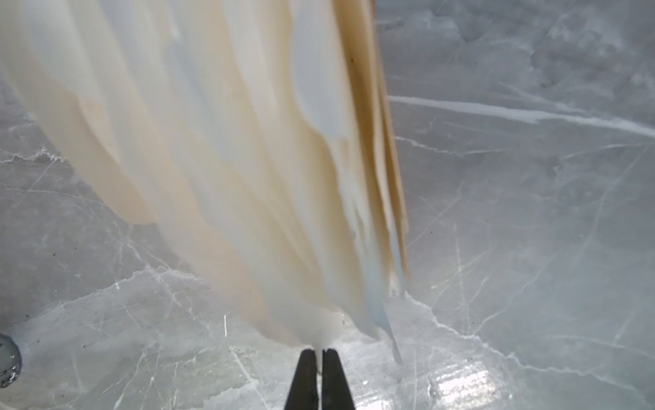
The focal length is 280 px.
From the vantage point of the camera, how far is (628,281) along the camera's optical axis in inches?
5.32

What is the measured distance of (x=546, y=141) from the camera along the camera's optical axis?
0.446ft

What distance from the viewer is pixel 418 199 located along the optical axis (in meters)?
0.145

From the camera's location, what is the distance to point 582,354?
0.140 metres

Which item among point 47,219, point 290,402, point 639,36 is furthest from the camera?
point 47,219

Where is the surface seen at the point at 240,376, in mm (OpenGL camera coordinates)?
(-50, -92, -162)

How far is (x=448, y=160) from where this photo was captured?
0.142m

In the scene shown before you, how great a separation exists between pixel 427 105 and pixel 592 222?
0.093 m

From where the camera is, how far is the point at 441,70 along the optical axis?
5.51 inches

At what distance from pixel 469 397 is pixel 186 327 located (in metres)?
0.158

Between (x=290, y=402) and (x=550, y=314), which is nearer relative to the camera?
(x=290, y=402)

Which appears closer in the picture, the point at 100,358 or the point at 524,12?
the point at 524,12

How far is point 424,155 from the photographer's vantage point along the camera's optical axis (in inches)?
5.64

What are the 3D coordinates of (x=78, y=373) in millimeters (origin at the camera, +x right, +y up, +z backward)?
(-155, -98, -176)

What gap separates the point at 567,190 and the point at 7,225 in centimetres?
32.0

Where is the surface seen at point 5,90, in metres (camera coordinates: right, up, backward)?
(-0.199, 0.066, -0.171)

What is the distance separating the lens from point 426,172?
0.143 m

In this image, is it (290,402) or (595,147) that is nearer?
(290,402)

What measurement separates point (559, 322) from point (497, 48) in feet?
0.419

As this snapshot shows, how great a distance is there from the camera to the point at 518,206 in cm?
13.9

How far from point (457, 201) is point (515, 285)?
48 mm

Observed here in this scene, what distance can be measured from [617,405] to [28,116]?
0.352 metres

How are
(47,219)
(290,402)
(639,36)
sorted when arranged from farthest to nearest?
(47,219) > (639,36) > (290,402)
